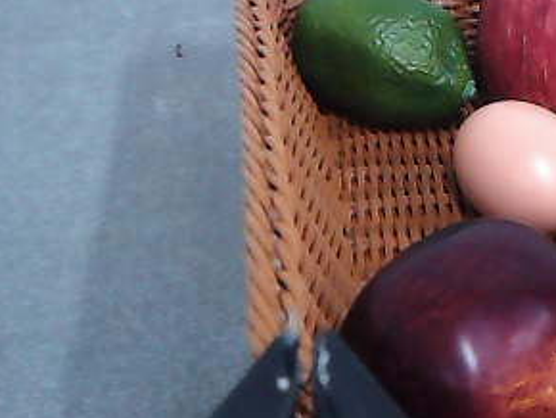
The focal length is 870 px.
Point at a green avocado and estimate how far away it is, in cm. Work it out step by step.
Pixel: (384, 48)
Endpoints: (293, 24), (476, 88)
Apparent size = √((476 - 293)² + (88 - 24)²) = 194 px
True size ≈ 8.2 cm
Depth = focal length · true size / apparent size = 870 · 8.2 / 194 = 36.8 cm
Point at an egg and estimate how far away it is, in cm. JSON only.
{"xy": [524, 165], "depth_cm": 28.8}
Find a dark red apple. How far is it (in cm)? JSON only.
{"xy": [491, 338], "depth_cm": 19.6}
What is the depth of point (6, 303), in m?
0.304
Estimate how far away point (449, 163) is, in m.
0.354
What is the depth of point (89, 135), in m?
0.396
